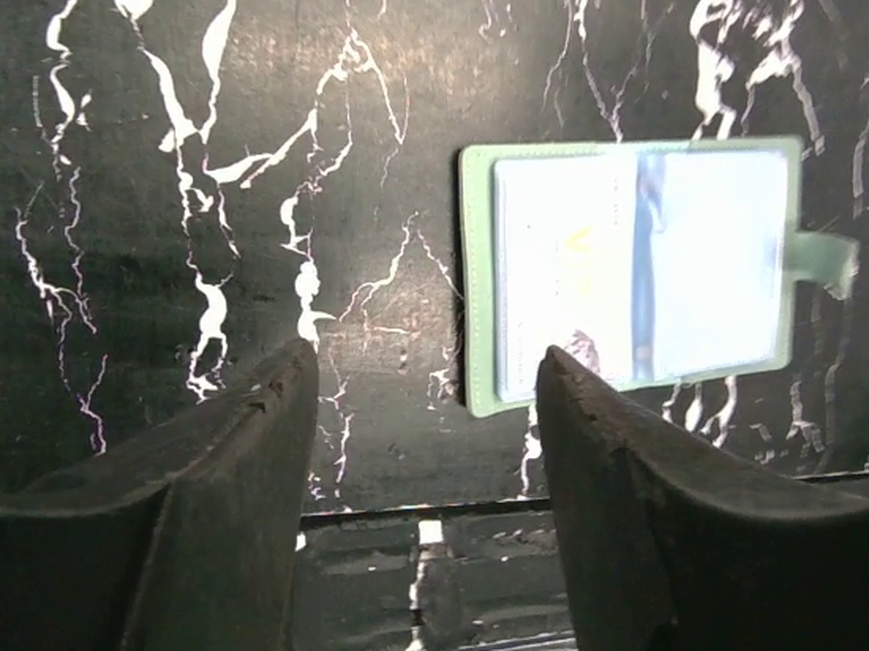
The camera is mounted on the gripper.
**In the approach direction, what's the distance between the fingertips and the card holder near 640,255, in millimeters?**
Estimated 102 mm.

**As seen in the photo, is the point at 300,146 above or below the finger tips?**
The point at 300,146 appears above the finger tips in the photo.

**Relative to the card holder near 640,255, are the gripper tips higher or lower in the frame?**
The gripper tips are lower in the frame.

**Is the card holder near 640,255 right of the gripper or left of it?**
Right!

